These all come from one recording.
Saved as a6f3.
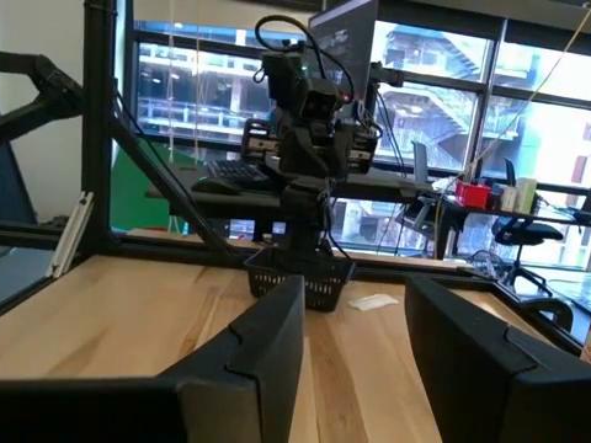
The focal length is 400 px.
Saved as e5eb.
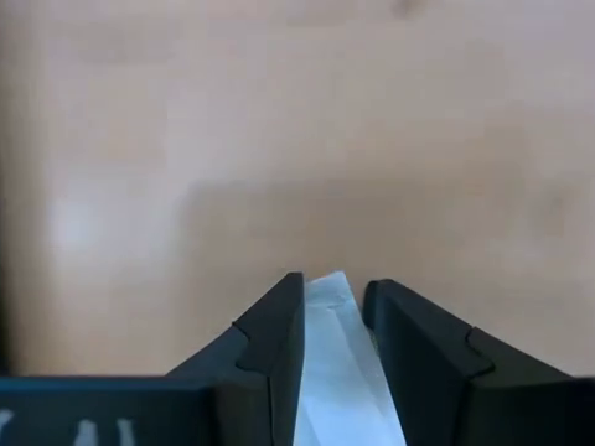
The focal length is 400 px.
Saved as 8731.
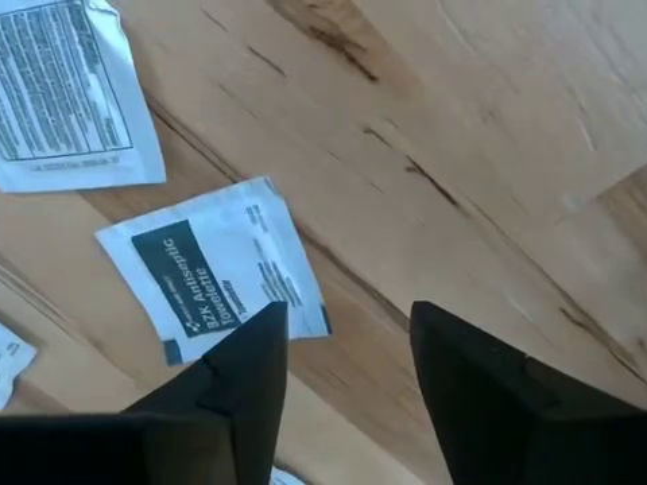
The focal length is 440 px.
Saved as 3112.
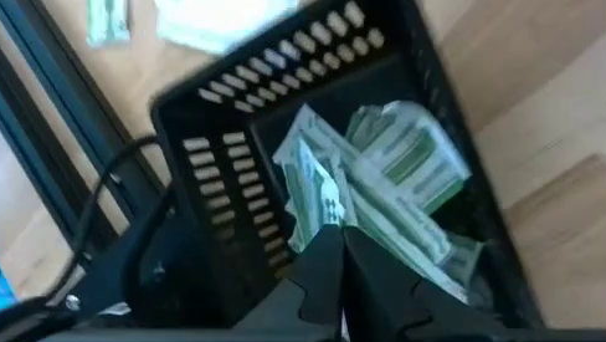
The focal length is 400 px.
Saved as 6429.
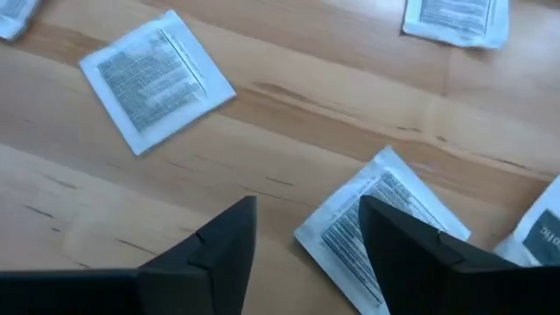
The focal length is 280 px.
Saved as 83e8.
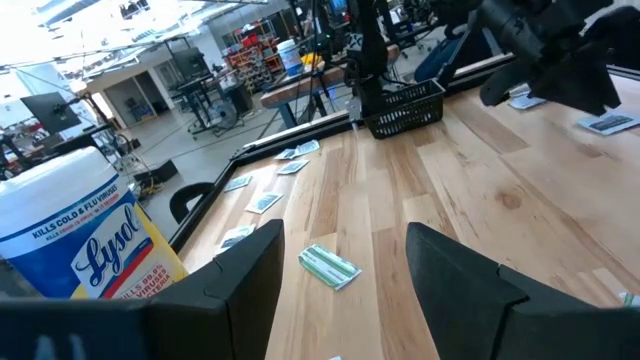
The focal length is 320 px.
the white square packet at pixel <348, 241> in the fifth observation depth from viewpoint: 0.11 m
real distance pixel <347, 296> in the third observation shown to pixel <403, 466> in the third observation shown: 0.07 m
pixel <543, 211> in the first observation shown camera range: 2.53 m
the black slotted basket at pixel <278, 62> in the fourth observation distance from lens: 0.17 m
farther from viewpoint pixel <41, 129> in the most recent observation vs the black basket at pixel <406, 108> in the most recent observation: pixel <41, 129> in the most recent observation
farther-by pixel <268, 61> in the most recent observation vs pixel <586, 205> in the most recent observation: 4.44 m
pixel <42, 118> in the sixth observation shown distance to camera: 3.13 m
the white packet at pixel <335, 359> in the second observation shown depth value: 0.11 m
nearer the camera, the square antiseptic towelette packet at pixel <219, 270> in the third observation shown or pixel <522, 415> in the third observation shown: pixel <522, 415> in the third observation shown
